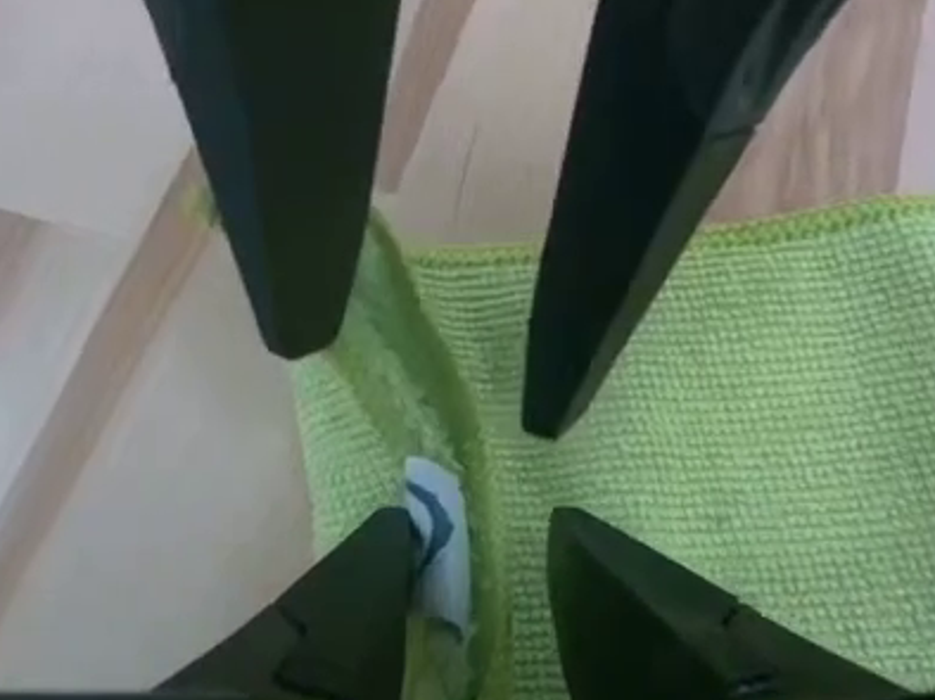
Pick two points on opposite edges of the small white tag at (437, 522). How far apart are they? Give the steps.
True size ≈ 2.6 cm
Edge pixels: (430, 461), (450, 626)
Size in pixels = √((450 - 430)² + (626 - 461)²) = 166 px
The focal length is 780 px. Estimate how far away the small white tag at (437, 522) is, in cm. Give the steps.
Depth = focal length · true size / size in pixels = 780 · 2.6 / 166 = 12.2 cm
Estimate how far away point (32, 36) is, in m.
0.170
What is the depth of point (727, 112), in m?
0.063
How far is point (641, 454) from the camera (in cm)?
13.0
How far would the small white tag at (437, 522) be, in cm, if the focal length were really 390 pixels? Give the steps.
Depth = focal length · true size / size in pixels = 390 · 2.6 / 166 = 6.1 cm
